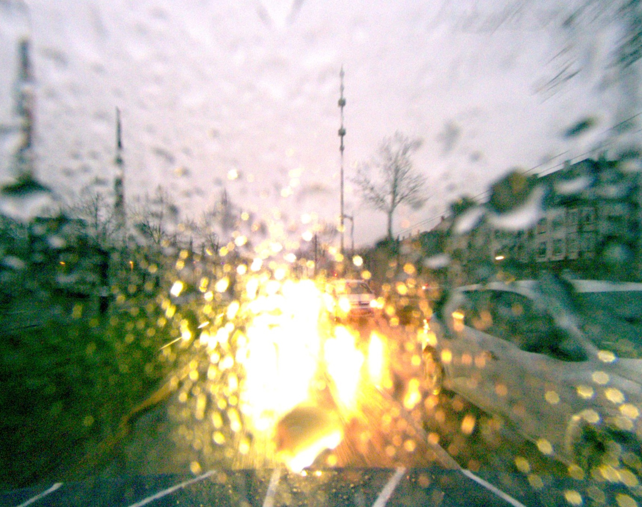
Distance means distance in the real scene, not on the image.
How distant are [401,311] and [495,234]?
57.6 meters

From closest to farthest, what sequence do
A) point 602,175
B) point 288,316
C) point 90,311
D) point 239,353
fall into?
point 239,353, point 288,316, point 90,311, point 602,175

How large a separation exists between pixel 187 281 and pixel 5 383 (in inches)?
1768

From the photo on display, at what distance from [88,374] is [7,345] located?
4.80 metres

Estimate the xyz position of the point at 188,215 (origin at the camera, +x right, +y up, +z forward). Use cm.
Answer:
(-1504, 429, 4005)

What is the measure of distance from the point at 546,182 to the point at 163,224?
2261 inches

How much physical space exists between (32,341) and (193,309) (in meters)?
11.2

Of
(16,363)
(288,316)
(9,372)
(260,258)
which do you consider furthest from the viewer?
(288,316)

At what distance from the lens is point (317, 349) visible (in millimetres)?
8970

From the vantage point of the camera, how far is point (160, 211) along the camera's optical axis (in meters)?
35.2

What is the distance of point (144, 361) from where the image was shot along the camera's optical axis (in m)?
6.65

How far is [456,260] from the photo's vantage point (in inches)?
3229

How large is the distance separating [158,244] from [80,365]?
3446cm

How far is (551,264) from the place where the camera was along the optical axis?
180 feet

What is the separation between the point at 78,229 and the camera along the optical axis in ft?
108

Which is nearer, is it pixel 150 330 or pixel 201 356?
pixel 201 356

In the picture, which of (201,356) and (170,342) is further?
(170,342)

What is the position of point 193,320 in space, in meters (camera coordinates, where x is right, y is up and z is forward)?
(-4.98, -2.58, 13.45)

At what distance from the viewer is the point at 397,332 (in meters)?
11.7

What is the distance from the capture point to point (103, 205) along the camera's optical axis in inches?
1521

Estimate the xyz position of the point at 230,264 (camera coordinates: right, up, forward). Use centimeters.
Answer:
(-990, -119, 3844)

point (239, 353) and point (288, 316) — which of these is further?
point (288, 316)

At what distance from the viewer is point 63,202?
110 feet
